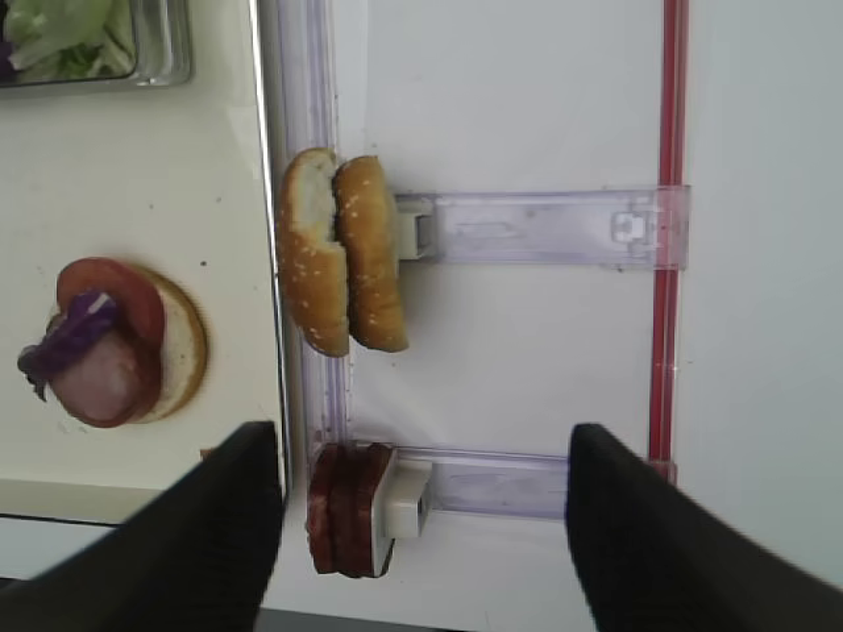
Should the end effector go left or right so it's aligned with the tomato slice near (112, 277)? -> It's left for the tomato slice near (112, 277).
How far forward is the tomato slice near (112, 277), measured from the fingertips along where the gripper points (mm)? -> I'd say 205 mm.
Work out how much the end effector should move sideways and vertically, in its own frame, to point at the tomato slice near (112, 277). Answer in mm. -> In gripper coordinates, pointing the fingers straight at the tomato slice near (112, 277) calls for a shift of 154 mm to the left and 35 mm down.
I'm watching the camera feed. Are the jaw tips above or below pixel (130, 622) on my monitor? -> In the image, the jaw tips are above pixel (130, 622).
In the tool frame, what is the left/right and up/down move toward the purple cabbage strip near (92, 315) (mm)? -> It's 158 mm to the left and 49 mm down in the gripper's frame.
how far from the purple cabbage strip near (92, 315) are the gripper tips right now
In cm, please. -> That's about 25.0 cm.
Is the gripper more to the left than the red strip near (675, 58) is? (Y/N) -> Y.
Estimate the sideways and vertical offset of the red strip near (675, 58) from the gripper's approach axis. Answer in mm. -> To center the red strip near (675, 58) on the tool axis, the gripper moves 111 mm to the right and 67 mm up.
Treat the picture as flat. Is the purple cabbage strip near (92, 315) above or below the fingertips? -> The purple cabbage strip near (92, 315) appears above the fingertips in the picture.
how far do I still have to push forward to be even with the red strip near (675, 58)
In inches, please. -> About 8.0 in.
